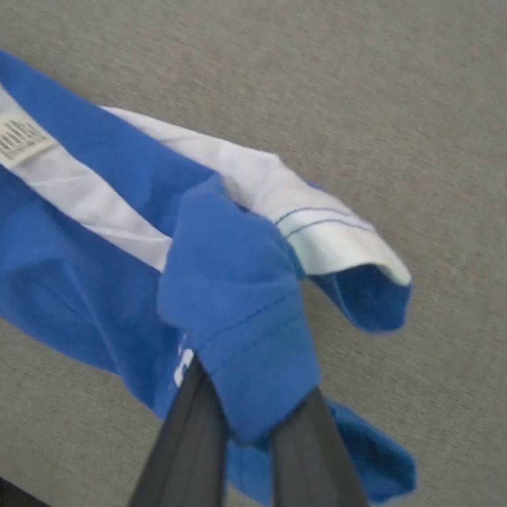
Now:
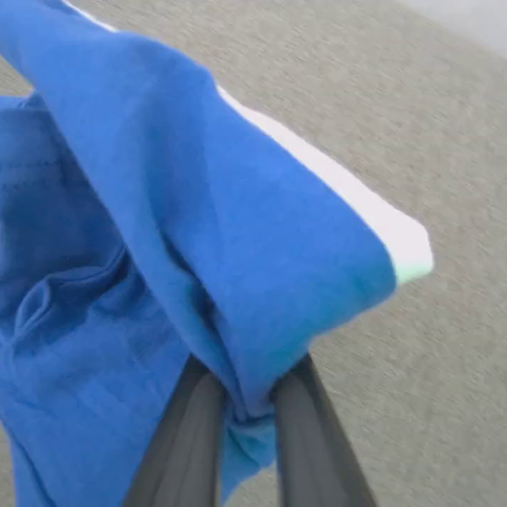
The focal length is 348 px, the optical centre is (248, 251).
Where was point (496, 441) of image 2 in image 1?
out of view
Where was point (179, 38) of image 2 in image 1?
out of view
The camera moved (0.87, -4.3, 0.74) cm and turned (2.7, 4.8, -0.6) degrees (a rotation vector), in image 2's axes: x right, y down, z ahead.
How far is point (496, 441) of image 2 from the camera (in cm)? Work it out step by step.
In image 1: out of view, so can't triangulate
Estimated depth ≈ 19.4 cm
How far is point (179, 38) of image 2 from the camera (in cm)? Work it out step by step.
In image 1: out of view, so can't triangulate
Estimated depth ≈ 22.9 cm
